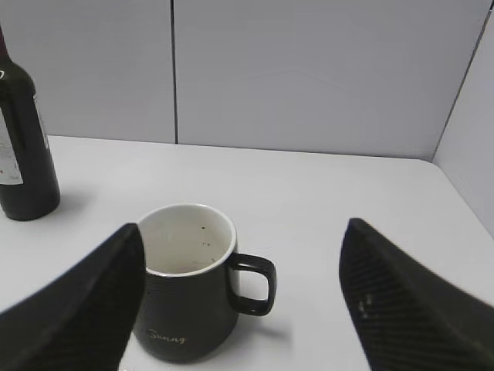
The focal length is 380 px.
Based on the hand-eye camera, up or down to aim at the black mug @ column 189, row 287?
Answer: down
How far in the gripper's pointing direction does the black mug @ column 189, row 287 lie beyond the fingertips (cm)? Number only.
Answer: 9.5
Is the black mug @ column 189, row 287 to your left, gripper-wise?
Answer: Yes.
